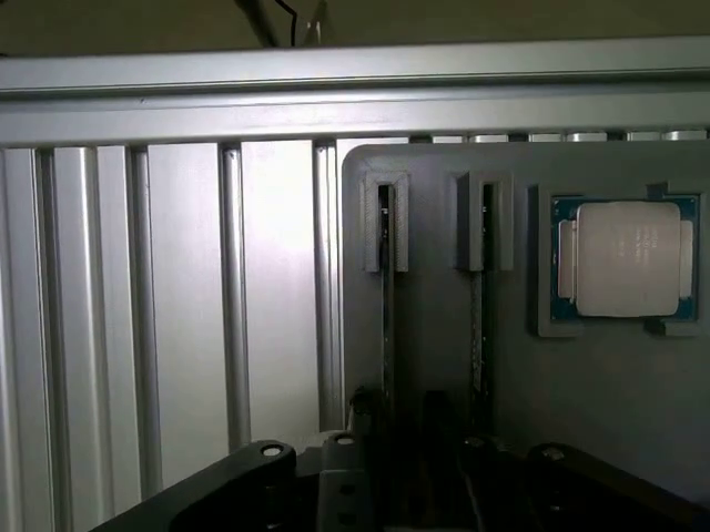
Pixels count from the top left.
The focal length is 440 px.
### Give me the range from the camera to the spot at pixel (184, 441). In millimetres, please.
Its depth is about 189 millimetres.

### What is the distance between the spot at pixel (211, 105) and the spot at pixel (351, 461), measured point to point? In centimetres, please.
I get 15 centimetres.

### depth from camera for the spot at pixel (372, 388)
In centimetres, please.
Looks like 17 centimetres.

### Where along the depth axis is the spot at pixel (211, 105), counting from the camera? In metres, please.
It's 0.18 metres away.

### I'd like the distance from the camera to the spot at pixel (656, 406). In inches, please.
The spot at pixel (656, 406) sits about 7 inches away.

